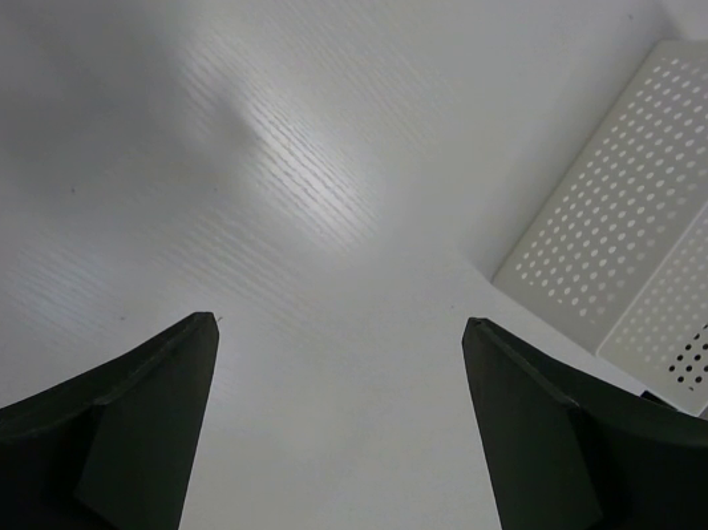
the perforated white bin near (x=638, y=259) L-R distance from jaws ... 0.17 meters to the right
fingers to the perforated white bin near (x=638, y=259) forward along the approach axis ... 0.10 meters
